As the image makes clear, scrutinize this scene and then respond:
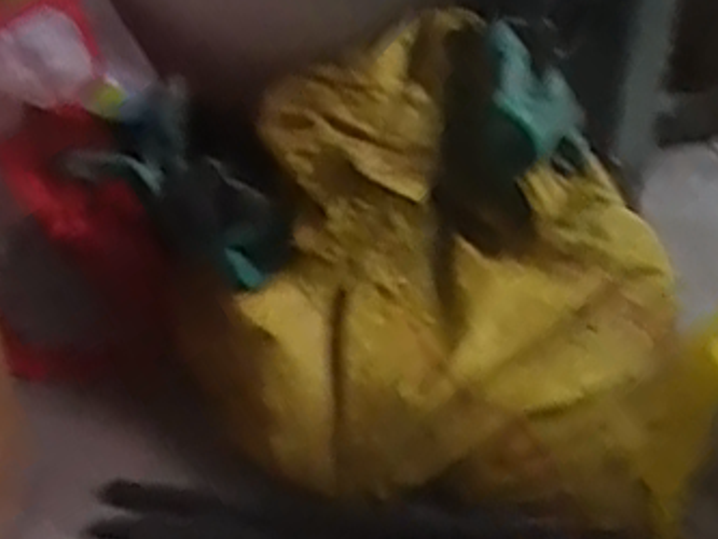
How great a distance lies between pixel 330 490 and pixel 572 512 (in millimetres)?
131

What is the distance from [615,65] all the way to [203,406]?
1.013 feet

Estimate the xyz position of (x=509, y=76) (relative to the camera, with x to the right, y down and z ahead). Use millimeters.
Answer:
(80, -102, 641)

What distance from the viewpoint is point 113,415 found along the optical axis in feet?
2.382

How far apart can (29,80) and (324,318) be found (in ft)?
0.649

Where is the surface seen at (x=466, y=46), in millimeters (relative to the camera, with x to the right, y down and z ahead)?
(61, -126, 687)

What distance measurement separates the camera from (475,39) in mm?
688

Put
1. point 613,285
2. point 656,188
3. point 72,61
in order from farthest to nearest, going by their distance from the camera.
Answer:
point 656,188 → point 613,285 → point 72,61

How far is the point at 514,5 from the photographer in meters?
0.685

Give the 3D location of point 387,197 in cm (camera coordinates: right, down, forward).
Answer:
(1.6, -4.0, 68.0)

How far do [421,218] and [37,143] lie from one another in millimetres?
215

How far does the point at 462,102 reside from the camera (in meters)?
0.698

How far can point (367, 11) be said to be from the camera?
0.729 metres

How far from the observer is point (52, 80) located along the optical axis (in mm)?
628

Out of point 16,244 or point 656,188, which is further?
point 656,188

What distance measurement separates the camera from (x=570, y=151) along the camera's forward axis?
70.7 centimetres

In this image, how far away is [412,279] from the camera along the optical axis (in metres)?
0.701

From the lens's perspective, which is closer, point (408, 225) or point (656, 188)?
point (408, 225)

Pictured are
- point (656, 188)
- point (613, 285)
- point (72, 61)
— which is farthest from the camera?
point (656, 188)

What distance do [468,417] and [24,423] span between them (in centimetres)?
25.2

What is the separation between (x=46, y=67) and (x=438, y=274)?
0.804ft

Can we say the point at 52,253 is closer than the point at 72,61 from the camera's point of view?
No

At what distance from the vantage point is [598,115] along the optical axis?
72.4cm
